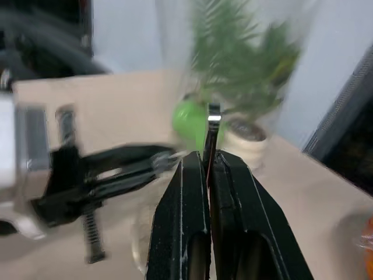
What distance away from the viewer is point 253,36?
292mm

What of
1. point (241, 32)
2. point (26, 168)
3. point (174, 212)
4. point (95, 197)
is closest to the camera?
point (174, 212)

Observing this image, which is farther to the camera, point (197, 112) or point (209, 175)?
point (197, 112)

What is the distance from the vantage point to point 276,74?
0.301 metres

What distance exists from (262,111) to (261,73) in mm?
63

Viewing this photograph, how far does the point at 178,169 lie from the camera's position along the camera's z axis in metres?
0.077

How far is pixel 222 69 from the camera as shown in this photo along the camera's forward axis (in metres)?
0.334

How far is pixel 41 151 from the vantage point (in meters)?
0.121

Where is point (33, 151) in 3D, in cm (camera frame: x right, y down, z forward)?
(-7.8, 0.6, 11.8)

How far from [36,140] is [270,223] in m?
0.121

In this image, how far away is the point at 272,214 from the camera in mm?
62

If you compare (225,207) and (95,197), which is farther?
(95,197)

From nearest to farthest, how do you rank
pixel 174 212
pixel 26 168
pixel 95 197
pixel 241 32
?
pixel 174 212 → pixel 26 168 → pixel 95 197 → pixel 241 32

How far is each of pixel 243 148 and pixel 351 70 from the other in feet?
1.301

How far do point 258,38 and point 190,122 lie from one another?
155mm

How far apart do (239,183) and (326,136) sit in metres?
0.676

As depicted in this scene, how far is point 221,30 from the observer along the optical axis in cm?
31.5

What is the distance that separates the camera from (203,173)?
7.3 centimetres

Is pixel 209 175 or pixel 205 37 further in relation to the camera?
pixel 205 37

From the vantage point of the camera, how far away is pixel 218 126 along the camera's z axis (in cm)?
7.4

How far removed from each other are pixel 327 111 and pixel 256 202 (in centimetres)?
66.5

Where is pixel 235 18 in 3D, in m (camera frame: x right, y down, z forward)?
(0.068, -0.157, 0.299)

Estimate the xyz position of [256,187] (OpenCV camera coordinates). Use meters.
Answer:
(0.022, 0.014, 0.069)
